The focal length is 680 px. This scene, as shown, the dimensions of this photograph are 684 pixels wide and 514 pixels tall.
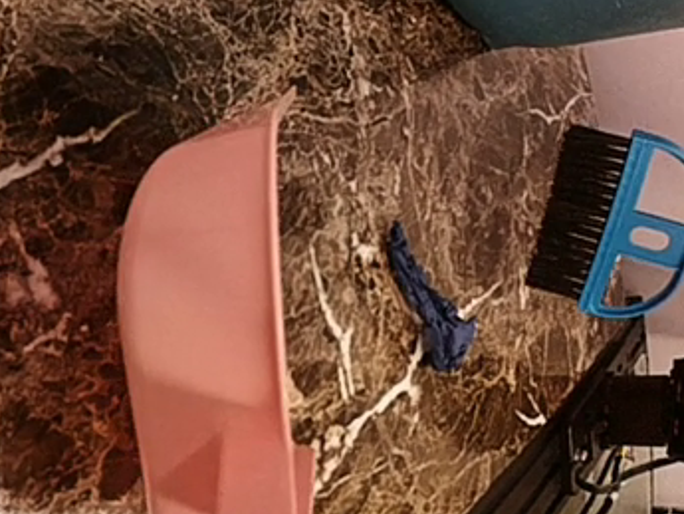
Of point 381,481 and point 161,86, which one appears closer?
point 161,86

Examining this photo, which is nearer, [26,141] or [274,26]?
[26,141]

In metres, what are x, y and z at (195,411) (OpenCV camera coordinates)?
(-0.027, 0.029, 0.125)

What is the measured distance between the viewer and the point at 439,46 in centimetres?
39.4

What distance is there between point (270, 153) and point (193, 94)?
0.417 ft

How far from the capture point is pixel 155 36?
22.6cm

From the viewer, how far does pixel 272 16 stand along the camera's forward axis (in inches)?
10.89

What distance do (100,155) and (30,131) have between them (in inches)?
1.01

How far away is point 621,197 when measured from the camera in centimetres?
30.9

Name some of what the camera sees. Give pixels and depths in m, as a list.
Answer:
- scrap [427,298]: 0.333 m
- brush bristles [581,213]: 0.322 m

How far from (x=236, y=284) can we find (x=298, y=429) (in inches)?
6.46

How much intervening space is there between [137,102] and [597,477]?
0.517m

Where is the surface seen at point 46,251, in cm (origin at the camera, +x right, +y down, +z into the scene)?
(-8.7, -0.2, 18.8)

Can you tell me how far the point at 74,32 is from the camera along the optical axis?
19.9 cm

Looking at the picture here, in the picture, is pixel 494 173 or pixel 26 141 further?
pixel 494 173

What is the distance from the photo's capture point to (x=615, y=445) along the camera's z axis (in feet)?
1.822

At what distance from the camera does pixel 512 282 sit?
44.4 centimetres

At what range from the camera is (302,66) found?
28.9 cm
